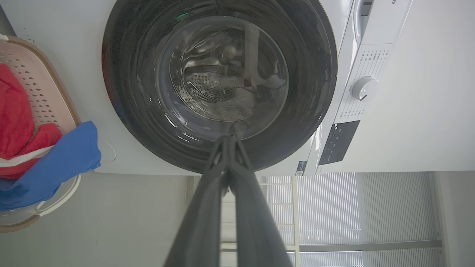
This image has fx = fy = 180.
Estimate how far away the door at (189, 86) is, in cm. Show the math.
Physical size ≈ 47.8 cm
Endpoints: (106, 86), (334, 86)
Apparent size = 334 − 106 = 228 px
Distance from the camera = focal length × physical size ÷ apparent size = 180 × 47.8 ÷ 228 = 37.7 cm
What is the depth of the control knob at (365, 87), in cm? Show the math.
Physical size ≈ 5.6 cm
Endpoints: (359, 99), (371, 77)
Apparent size = √((371 − 359)² + (99 − 77)²) = 25 px
Distance from the camera = focal length × physical size ÷ apparent size = 180 × 5.6 ÷ 25 = 40.3 cm
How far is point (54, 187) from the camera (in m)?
0.343
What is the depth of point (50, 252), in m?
0.466
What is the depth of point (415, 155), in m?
0.594
